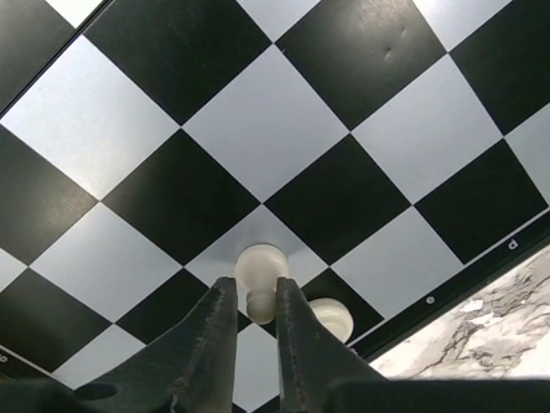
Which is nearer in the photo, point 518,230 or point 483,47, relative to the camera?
point 483,47

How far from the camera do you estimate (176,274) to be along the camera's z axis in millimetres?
162

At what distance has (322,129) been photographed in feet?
0.468

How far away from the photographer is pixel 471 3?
5.11 inches

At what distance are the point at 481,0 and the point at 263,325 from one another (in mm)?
113

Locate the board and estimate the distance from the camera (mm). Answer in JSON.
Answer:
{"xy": [446, 128], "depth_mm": 146}

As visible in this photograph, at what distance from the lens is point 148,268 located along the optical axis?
0.160 meters

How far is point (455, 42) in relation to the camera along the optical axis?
0.134 meters

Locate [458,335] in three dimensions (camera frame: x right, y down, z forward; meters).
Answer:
(0.074, 0.052, 0.212)

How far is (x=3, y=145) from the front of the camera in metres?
0.136

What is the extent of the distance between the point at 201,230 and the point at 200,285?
20 millimetres

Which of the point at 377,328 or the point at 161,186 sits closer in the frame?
the point at 161,186

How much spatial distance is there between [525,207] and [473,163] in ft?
0.084

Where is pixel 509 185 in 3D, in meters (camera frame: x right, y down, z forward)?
(0.070, -0.006, 0.158)

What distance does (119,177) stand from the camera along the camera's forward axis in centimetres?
14.4

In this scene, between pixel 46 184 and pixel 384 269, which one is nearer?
pixel 46 184

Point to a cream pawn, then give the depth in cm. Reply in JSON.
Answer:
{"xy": [260, 268], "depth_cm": 15.5}

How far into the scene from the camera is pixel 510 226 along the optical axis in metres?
0.166

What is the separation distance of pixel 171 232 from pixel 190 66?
0.158ft
